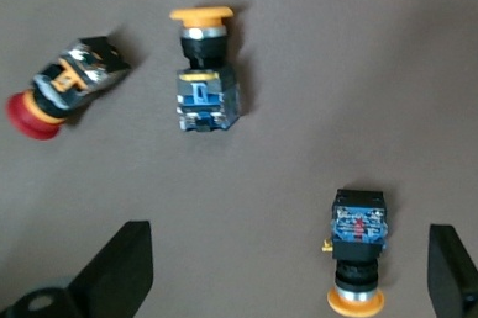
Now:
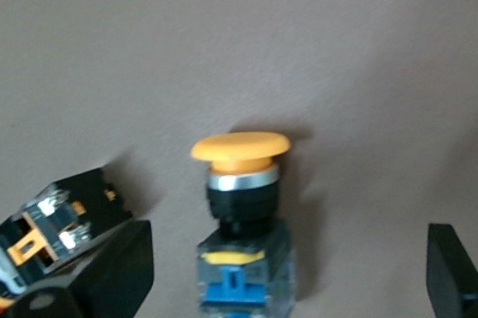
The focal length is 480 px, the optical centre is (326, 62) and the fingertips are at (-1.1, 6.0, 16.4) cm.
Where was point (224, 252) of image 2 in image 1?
[193, 73]
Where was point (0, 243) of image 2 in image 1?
[45, 78]
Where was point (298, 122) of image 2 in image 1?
[239, 1]
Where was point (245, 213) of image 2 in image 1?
[205, 52]
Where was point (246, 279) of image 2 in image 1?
[208, 91]
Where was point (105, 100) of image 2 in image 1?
out of view
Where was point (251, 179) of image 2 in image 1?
[209, 31]
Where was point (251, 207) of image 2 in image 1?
[209, 48]
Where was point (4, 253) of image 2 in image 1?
[49, 84]
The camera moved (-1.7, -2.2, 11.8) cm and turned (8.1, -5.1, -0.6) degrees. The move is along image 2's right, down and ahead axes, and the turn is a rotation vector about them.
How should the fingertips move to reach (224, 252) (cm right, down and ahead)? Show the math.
Match in image 1: (193, 73)
Lens distortion: small
Corrected for the turn = (193, 73) rotated by (-8.1, 5.1, 0.6) degrees = (236, 140)
Parallax in y = 140 - 252 = -112 px
Pixels from centre = 140 - 62 = 78 px
Depth = (focal length * move down - pixels from centre * move ahead) / parallax = (480 * (-2.2) - 78 * 11.8) / (-112) = (-1056 - 920.4) / (-112) = -1976.4 / (-112) = 17.6 cm
Right of the camera = (x - centre x) * depth / focal length = (224 - 326) * 17.6 / 480 = -3.7 cm
Down from the camera = (y - centre y) * depth / focal length = (252 - 62) * 17.6 / 480 = 7.0 cm
Offset = (right, down, depth) - fingertips = (-3.7, 7.0, 17.6) - (-1.1, 6.0, 16.4) = (-2.6, 1.0, 1.2) cm
Between the fingers? maybe
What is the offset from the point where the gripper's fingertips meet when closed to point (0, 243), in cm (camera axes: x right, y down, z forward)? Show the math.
Match in image 1: (45, 78)
Lens distortion: small
Corrected for the turn = (45, 78) rotated by (-8.1, 5.1, 0.6) degrees = (96, 142)
Parallax in y = 142 - 243 = -101 px
Pixels from centre = 142 - 62 = 80 px
Depth = (focal length * move down - pixels from centre * move ahead) / parallax = (480 * (-2.2) - 80 * 11.8) / (-101) = (-1056 - 944) / (-101) = -2000 / (-101) = 19.8 cm
Right of the camera ~ -13.6 cm
Down from the camera ~ 7.6 cm
Offset = (right, down, depth) - fingertips = (-13.6, 7.6, 19.8) - (-1.1, 6.0, 16.4) = (-12.5, 1.6, 3.4) cm
Between the fingers? no
